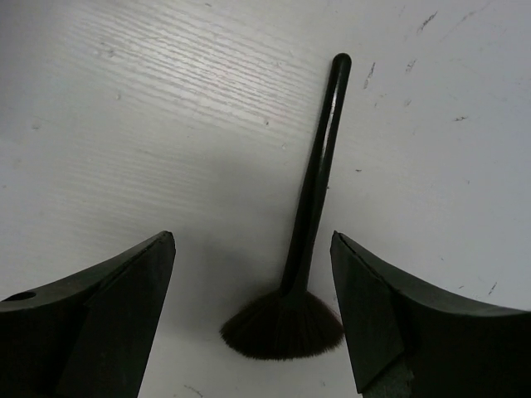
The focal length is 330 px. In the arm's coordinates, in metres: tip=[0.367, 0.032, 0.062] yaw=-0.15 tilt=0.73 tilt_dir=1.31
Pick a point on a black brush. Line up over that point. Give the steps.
Black brush: at (286, 323)
Going straight down, the gripper lands at: (247, 218)
Error right in the picture ≈ 0.024 m
Error up in the picture ≈ -0.066 m
Picture right, in the arm's axes = (cos(yaw), sin(yaw)) = (cos(-0.15), sin(-0.15)) = (0.989, -0.149)
Picture up, in the arm's axes = (-sin(yaw), cos(yaw)) = (0.149, 0.989)
Move = error right × picture right + error up × picture up = 0.024 × (0.989, -0.149) + (-0.066) × (0.149, 0.989) = (0.014, -0.069) m
Goal = tip + move = (0.367, 0.032) + (0.014, -0.069) = (0.381, -0.037) m
Distance to move = √(0.014² + (-0.069)²) = 0.070 m
Lined up to begin with (within 0.02 m)? 0.070 ≥ 0.02, so no
